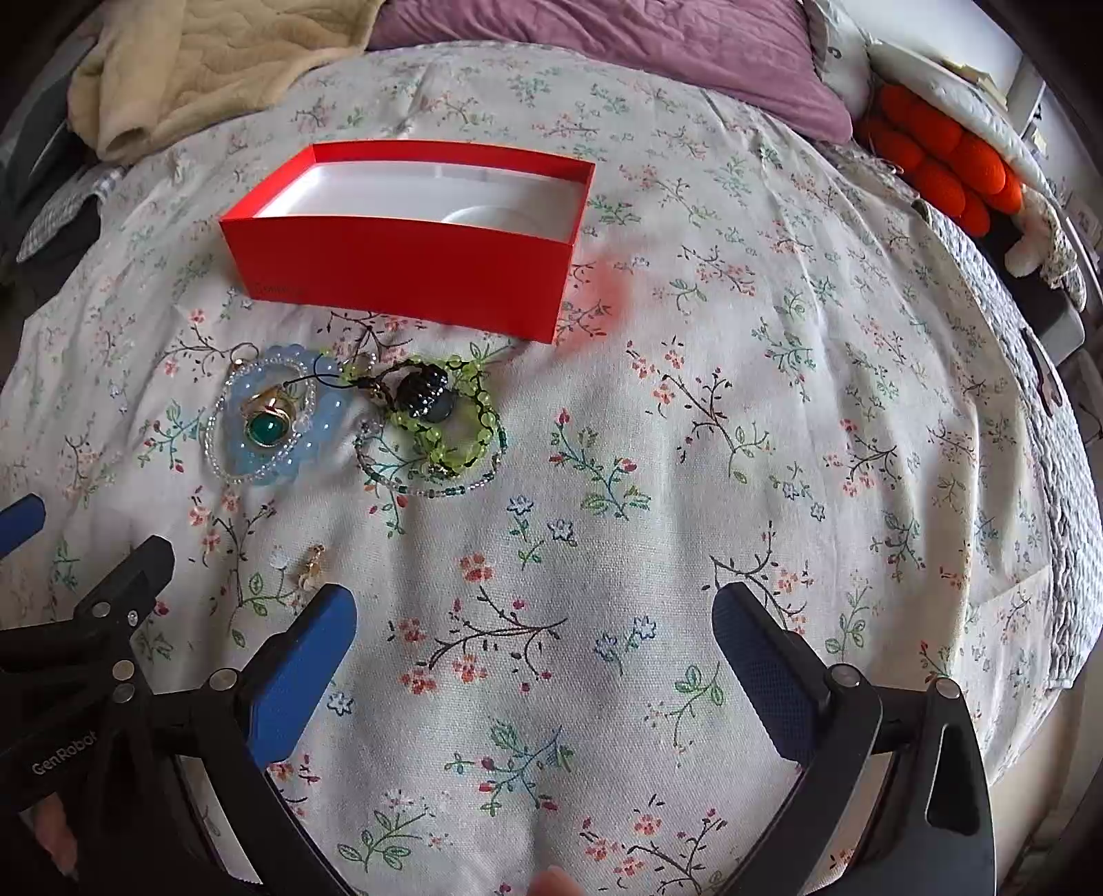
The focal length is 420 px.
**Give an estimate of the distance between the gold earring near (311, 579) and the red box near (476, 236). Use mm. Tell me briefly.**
Roughly 144 millimetres.

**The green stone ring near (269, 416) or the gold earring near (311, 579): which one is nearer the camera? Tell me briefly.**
Looks like the gold earring.

